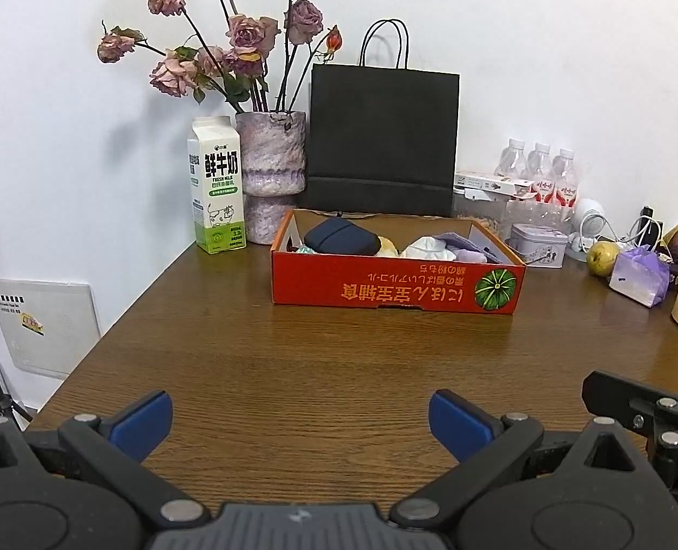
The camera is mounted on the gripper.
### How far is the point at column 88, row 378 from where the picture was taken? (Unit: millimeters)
about 341 millimetres

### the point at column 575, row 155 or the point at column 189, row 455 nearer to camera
the point at column 189, row 455

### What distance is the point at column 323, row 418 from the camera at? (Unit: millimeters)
about 325 millimetres

